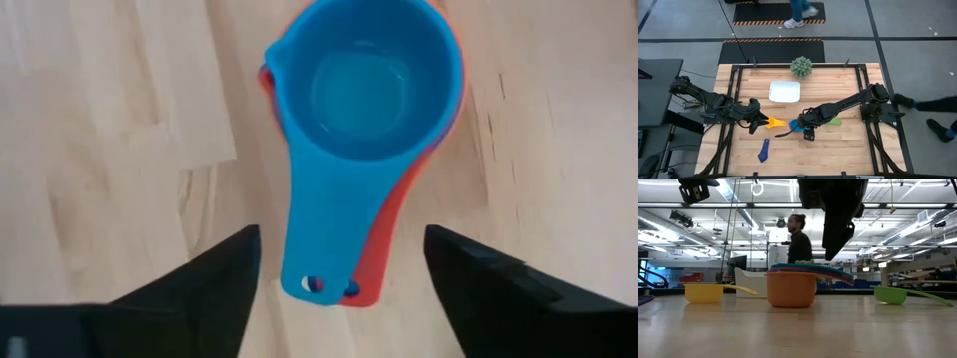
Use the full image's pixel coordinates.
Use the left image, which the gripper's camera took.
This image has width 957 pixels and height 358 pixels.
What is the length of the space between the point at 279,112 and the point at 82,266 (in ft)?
0.600

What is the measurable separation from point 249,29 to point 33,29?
148 millimetres

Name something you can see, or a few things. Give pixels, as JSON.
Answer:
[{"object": "light blue cup", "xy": [364, 90]}]

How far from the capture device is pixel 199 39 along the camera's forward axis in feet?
0.647

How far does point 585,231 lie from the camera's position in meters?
0.174

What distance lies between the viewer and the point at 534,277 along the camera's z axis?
6.8 centimetres

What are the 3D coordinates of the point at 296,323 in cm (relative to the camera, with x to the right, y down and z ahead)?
(-1.2, 8.6, 19.5)

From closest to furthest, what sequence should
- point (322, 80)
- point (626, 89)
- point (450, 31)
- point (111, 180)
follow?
point (450, 31) < point (322, 80) < point (626, 89) < point (111, 180)

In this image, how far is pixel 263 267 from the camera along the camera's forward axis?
197mm

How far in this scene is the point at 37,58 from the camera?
0.211 metres

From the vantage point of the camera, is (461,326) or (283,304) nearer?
(461,326)

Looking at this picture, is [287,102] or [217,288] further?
[287,102]

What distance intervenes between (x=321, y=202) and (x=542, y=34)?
157 millimetres

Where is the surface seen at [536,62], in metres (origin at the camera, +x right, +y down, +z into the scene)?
(0.121, -0.065, 0.175)

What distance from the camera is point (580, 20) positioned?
0.171m

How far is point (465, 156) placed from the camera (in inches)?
7.11

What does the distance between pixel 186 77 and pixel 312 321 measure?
0.169m

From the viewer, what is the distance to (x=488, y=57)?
0.582ft
